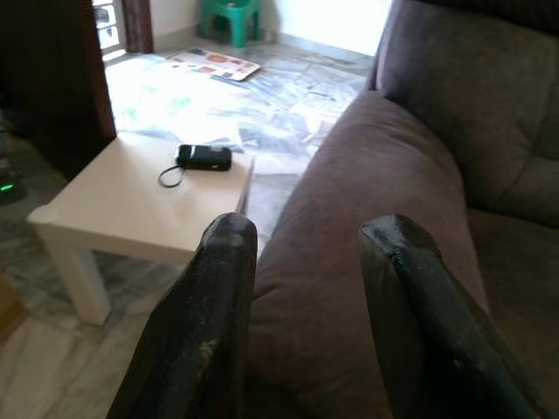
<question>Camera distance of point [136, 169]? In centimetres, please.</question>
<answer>74.5 centimetres.</answer>
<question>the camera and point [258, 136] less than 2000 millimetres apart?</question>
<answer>Yes.</answer>
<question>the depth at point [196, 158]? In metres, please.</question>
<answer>0.768 metres.</answer>
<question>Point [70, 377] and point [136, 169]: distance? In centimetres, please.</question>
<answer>46.6 centimetres.</answer>
